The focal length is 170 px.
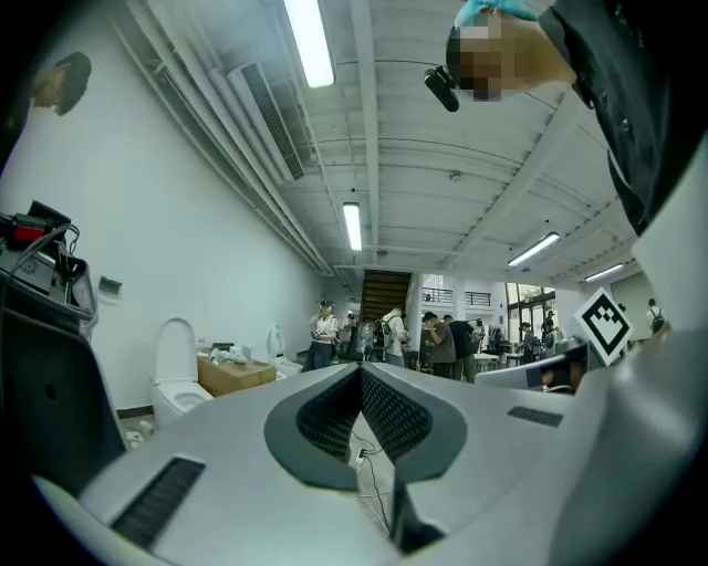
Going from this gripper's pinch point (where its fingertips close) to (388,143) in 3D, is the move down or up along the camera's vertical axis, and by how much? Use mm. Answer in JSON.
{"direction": "up", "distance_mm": 1439}

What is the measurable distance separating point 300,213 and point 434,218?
7.111 feet

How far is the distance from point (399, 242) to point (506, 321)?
4044mm

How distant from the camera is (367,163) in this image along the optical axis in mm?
1433

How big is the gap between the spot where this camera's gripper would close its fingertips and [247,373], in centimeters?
157.0

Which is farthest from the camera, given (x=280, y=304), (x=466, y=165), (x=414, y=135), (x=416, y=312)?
(x=416, y=312)

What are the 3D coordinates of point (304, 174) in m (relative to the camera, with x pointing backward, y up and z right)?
(-1.661, 1.247, -0.580)

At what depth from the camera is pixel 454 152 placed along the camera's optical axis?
1.28 m

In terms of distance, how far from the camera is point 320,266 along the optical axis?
4103 mm

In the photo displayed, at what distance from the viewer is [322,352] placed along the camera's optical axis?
7.745 ft

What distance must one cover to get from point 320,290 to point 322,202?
119.54 inches

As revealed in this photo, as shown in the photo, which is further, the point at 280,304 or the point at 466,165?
the point at 280,304

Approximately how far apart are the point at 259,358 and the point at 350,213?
223.5 cm

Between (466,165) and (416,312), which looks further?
(416,312)

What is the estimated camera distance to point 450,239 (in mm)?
2802

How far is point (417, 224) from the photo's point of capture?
2.57m

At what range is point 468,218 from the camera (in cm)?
218.1

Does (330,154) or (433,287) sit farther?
(433,287)

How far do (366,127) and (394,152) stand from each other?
0.47 m

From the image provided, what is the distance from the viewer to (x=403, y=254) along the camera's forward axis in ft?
11.95

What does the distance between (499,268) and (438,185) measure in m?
3.17

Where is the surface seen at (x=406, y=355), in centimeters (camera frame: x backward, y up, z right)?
(-341.4, -157.2, 110.5)

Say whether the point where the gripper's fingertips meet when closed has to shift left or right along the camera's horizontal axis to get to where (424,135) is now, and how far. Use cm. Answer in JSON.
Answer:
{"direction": "right", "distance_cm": 63.0}

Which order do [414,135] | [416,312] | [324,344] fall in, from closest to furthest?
[414,135], [324,344], [416,312]

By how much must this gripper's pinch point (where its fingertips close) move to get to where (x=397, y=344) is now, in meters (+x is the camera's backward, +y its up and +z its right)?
(-2.240, -0.844, 0.608)

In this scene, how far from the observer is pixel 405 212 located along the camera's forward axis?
234.3cm

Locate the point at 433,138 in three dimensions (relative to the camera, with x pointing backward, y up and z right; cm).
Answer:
(-120.7, 137.6, 73.0)
